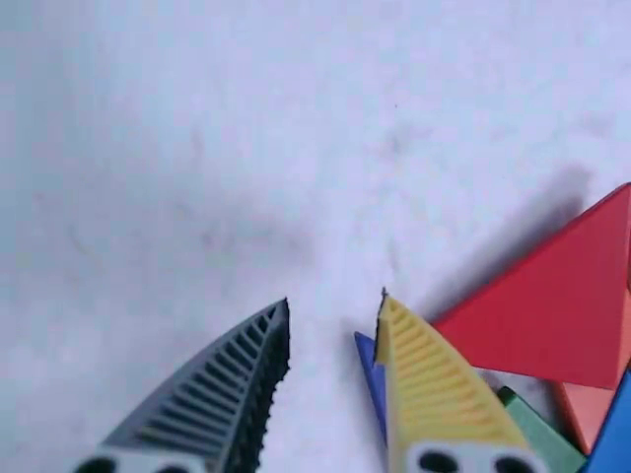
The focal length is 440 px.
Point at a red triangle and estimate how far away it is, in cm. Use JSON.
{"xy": [546, 320], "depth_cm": 14.1}
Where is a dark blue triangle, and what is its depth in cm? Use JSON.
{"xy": [373, 371], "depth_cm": 14.4}
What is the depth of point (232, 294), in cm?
14.7
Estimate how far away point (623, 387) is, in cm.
14.8
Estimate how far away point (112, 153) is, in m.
0.145
